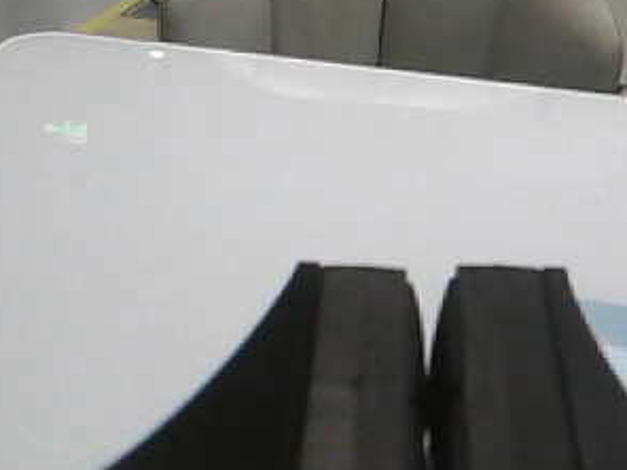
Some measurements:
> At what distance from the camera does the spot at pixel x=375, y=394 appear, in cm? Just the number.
9.2
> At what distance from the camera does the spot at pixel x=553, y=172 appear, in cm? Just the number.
71.2
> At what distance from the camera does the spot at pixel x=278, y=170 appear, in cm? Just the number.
68.1
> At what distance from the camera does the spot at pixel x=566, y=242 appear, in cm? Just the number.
61.4
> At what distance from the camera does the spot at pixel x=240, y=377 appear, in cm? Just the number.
9.5
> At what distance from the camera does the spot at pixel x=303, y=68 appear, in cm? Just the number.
88.7
